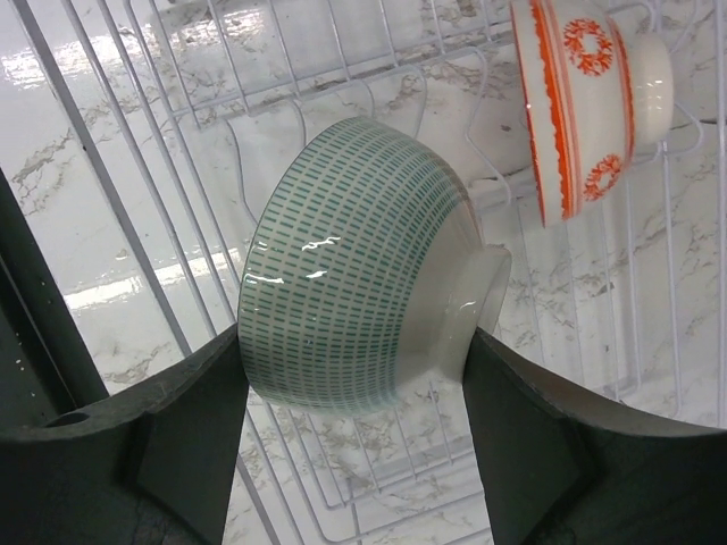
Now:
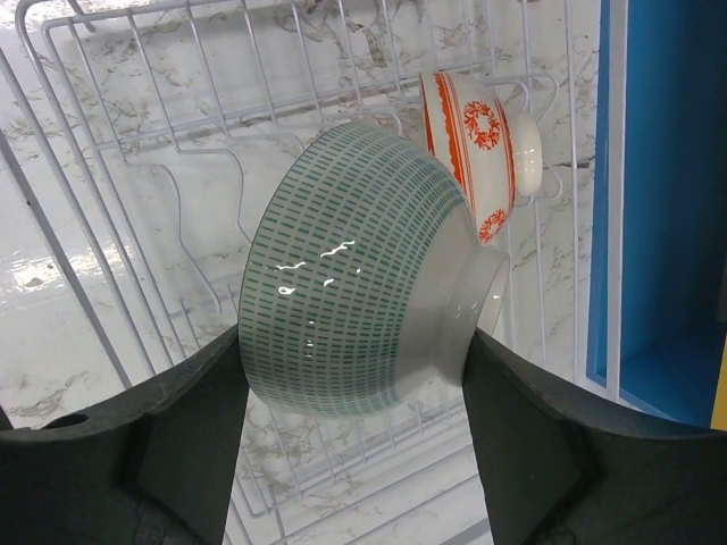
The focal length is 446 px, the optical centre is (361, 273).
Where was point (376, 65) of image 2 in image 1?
[464, 14]
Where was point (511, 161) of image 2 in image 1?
[629, 92]
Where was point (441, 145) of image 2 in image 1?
[533, 76]
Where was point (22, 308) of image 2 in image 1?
[113, 277]
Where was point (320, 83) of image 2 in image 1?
[400, 39]
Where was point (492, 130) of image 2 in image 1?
[602, 51]
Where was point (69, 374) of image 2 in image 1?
[154, 344]
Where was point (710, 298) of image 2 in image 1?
out of view
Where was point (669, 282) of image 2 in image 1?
out of view
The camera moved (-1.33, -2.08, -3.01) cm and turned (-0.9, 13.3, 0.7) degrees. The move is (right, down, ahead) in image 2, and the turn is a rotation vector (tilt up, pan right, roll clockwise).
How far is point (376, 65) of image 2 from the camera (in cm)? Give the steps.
Same point in image 1: (464, 14)
Lens distortion: small
With the camera's turn undone = (464, 14) rotated by (0.9, -13.3, -0.7) degrees = (356, 11)
Disparity in y = 11 - 65 = -54 px
Pixels from centre = 11 - 273 = -262 px
Depth = (focal length * move down - pixels from centre * move ahead) / disparity = (446 * (-2.08) - (-262) * (-3.01)) / (-54) = (-927.68 - 788.62) / (-54) = -1716.3 / (-54) = 31.8 cm
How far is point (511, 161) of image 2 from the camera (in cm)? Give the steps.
Same point in image 1: (629, 92)
Lens distortion: small
With the camera's turn undone = (629, 92) rotated by (0.9, -13.3, -0.7) degrees = (503, 100)
Disparity in y = 100 - 161 = -61 px
Pixels from centre = 100 - 273 = -173 px
Depth = (focal length * move down - pixels from centre * move ahead) / disparity = (446 * (-2.08) - (-173) * (-3.01)) / (-61) = (-927.68 - 520.73) / (-61) = -1448.41 / (-61) = 23.7 cm
